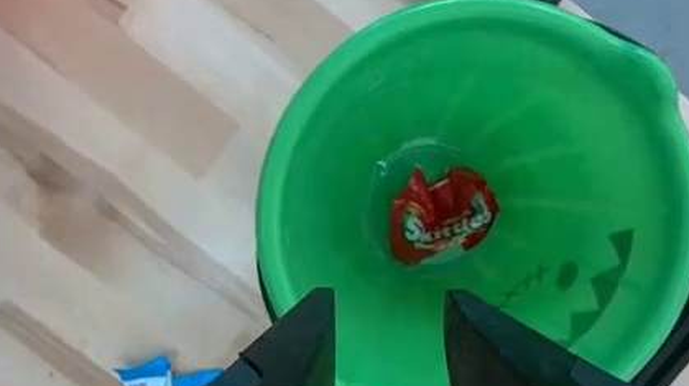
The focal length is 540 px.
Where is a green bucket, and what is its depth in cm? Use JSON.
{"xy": [569, 183], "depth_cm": 27.0}
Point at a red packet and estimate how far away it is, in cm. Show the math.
Position in the image: (441, 217)
Edge pixels: (390, 216), (495, 216)
Size in pixels = 495 - 390 = 105 px
Real size ≈ 6.0 cm
Depth = focal length · real size / size in pixels = 540 · 6.0 / 105 = 30.9 cm
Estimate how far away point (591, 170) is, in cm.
24.9
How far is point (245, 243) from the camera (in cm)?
33.4
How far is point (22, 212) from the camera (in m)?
0.330
